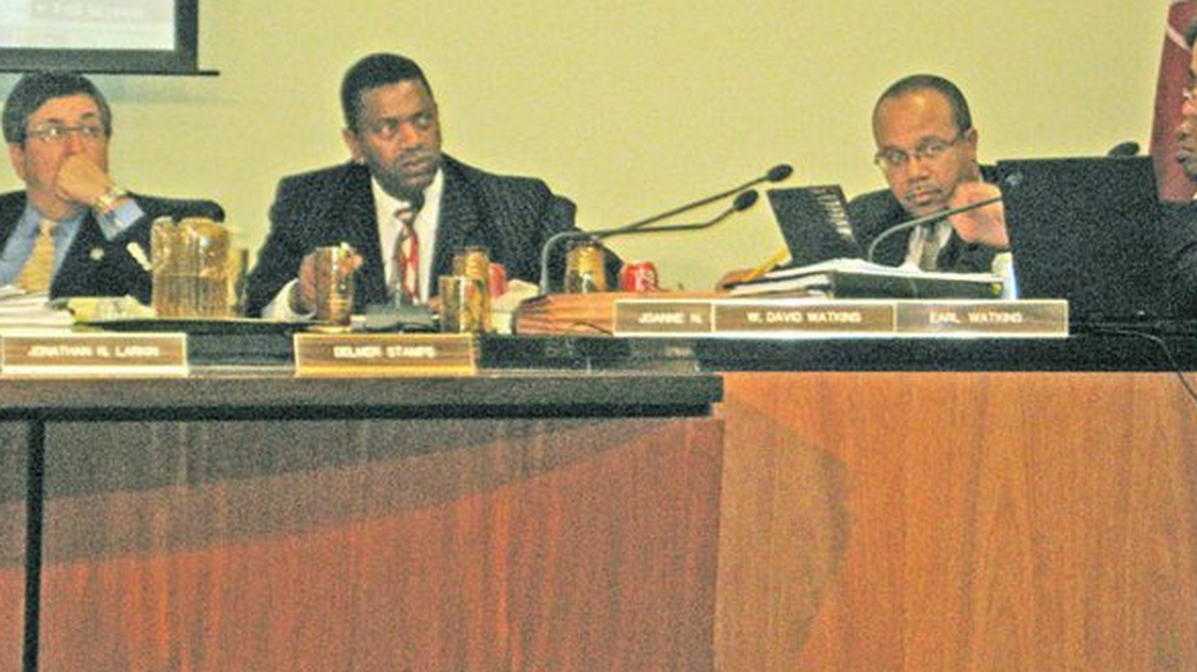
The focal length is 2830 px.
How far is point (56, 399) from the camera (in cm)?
211.6
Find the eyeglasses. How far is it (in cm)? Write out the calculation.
Pixel: (920, 152)
Opposite edges: (877, 164), (965, 135)
Size in pixels = sqrt((965 - 877)**2 + (164 - 135)**2) = 93 px
Physical size ~ 14.0 cm
Depth = focal length * physical size / size in pixels = 2830 * 14.0 / 93 = 426.0 cm
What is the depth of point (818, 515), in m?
2.405
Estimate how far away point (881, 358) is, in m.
2.444
